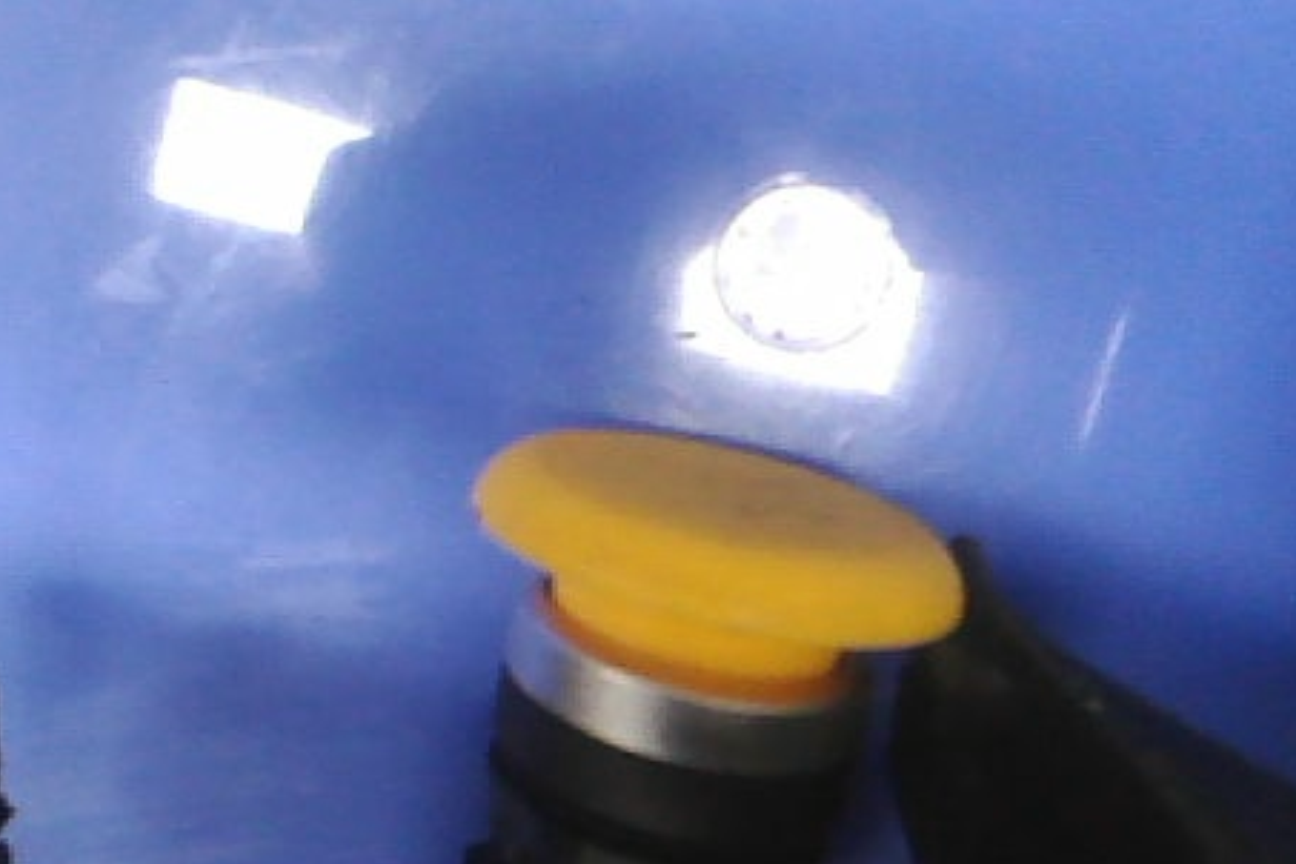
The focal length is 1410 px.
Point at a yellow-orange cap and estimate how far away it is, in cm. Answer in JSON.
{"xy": [713, 567], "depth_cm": 9.9}
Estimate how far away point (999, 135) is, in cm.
11.9
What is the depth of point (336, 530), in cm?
12.8
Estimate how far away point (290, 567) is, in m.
0.13
